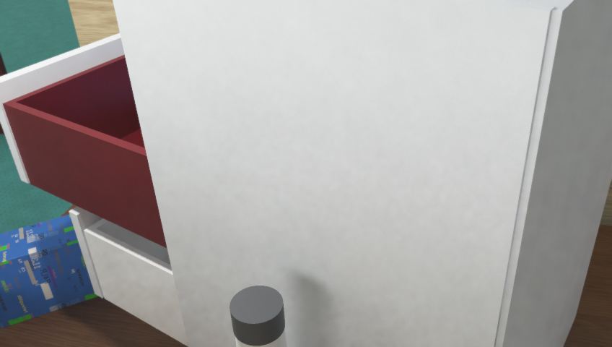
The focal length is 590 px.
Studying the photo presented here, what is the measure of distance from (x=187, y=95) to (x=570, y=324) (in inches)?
21.18

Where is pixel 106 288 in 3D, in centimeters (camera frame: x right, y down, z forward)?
(-19.9, 11.4, 58.4)

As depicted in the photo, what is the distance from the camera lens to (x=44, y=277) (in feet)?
2.401

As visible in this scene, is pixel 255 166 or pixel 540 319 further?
pixel 540 319

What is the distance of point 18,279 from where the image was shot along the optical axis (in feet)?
2.355

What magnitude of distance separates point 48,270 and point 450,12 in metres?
0.650

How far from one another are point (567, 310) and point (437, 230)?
0.372 m

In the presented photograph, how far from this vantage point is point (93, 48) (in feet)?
1.947

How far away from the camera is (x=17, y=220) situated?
2.413 m

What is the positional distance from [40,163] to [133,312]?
0.168 m

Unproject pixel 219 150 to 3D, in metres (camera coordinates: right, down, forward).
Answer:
(-0.053, -0.014, 0.361)

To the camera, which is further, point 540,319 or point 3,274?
point 3,274

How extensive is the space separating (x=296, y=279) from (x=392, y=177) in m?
0.118

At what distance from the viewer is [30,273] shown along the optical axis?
0.721 meters

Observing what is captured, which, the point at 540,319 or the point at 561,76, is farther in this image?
the point at 540,319

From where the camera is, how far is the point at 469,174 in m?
0.265

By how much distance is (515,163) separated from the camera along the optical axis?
0.818ft

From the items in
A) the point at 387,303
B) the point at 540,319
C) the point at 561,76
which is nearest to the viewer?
the point at 561,76

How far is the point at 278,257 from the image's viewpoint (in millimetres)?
376

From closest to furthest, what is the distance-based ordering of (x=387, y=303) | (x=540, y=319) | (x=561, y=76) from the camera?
(x=561, y=76)
(x=387, y=303)
(x=540, y=319)

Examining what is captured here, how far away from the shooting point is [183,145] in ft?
1.248

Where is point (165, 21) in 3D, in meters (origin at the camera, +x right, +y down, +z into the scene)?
(-0.080, -0.087, 0.336)

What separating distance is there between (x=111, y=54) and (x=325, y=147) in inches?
15.29
